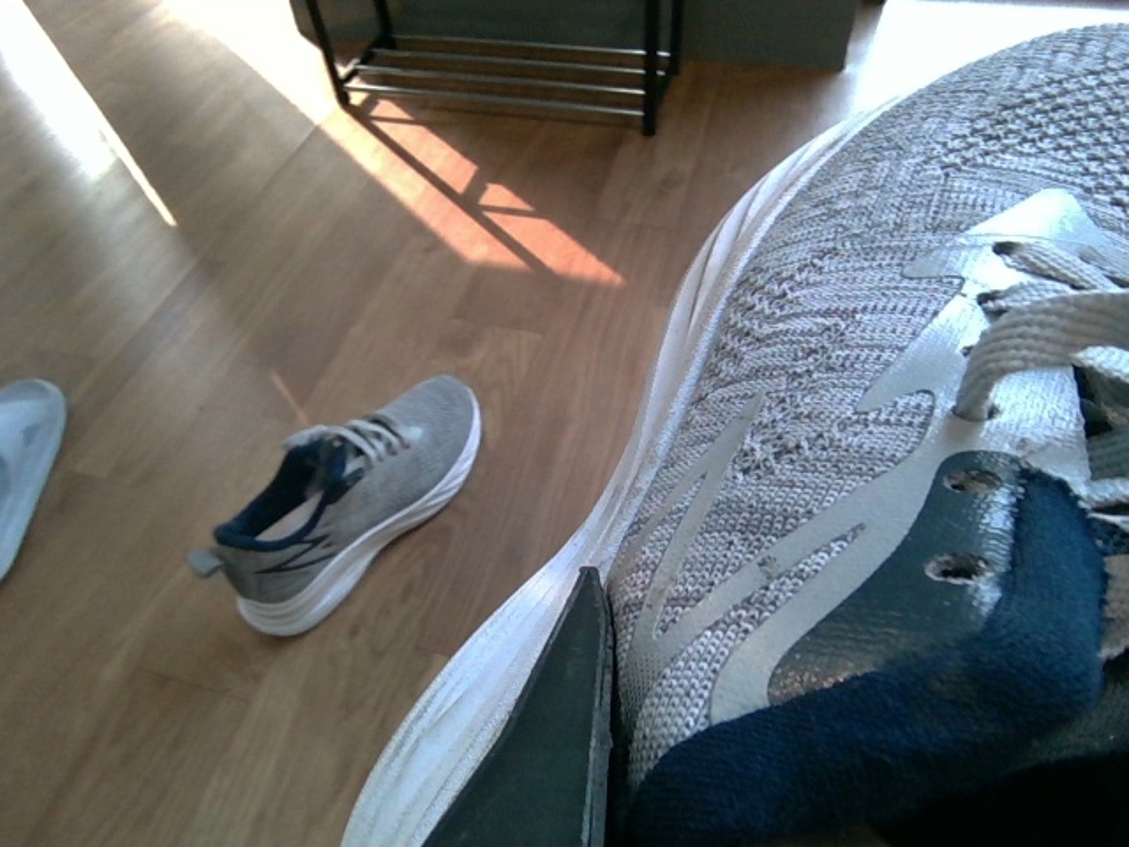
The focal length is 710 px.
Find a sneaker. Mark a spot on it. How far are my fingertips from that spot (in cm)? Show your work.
Where the fingertips would meet: pixel (620, 589), depth: about 10.0 cm
Sneaker: pixel (355, 484), depth: about 53.9 cm
Ahead = object depth - fingertip depth = 53.9 - 10.0 = 43.9 cm
Right of the fingertips: about -16.9 cm
Down from the fingertips: about 1.8 cm
Distance = sqrt(ahead^2 + right^2 + down^2) = sqrt(43.9^2 + (-16.9)^2 + 1.8^2) = 47.1 cm
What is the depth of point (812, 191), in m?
0.139
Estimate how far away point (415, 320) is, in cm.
73.1
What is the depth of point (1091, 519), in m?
0.066
